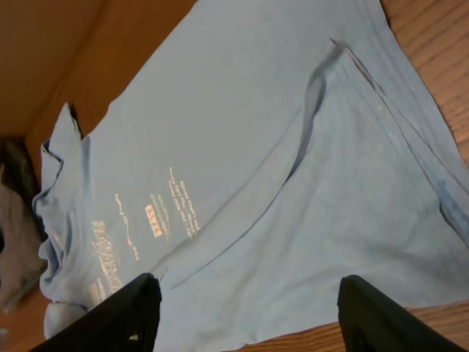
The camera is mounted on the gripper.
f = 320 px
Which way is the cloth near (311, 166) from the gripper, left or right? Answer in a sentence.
In the photo, the cloth near (311, 166) is found to the right of the gripper.
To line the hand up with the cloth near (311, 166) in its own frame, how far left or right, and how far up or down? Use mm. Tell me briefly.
Move 51 millimetres to the right and 33 millimetres down.
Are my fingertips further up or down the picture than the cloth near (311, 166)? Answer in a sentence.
The fingertips are further down in the picture.
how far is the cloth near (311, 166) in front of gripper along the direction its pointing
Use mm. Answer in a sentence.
To be level with the cloth near (311, 166), the gripper must still advance 172 millimetres.
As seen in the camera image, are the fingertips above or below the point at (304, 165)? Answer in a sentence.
In the camera image, the fingertips are below the point at (304, 165).
